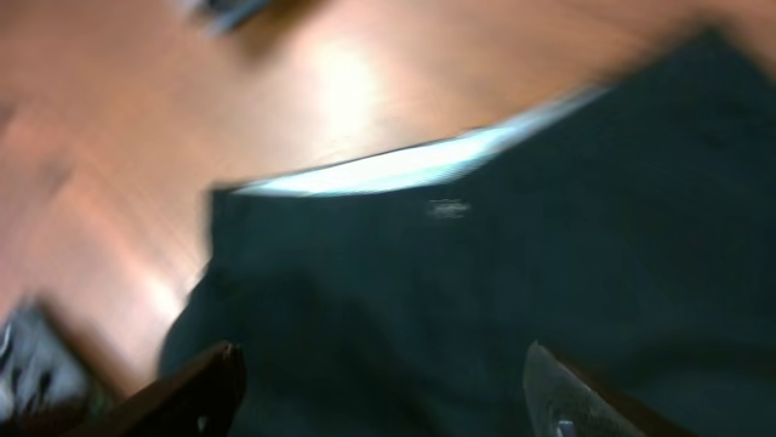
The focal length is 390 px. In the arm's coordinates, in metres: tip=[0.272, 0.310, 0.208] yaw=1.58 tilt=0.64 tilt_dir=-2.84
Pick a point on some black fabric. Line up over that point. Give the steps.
Black fabric: at (383, 299)
Where the gripper would land: (445, 311)
Gap right in the picture ≈ -0.048 m
Gap up in the picture ≈ 0.008 m
Picture right, in the arm's axes = (cos(yaw), sin(yaw)) = (cos(1.58), sin(1.58)) = (-0.009, 1.000)
Picture up, in the arm's axes = (-sin(yaw), cos(yaw)) = (-1.000, -0.009)
Move = gap right * picture right + gap up * picture up = -0.048 * (-0.009, 1.000) + 0.008 * (-1.000, -0.009) = (-0.008, -0.048) m
Target = tip + move = (0.272, 0.310) + (-0.008, -0.048) = (0.264, 0.262) m
Distance to move = sqrt((-0.008)^2 + (-0.048)^2) = 0.049 m
Lined up already (within 0.02 m)? 0.049 >= 0.02, so no
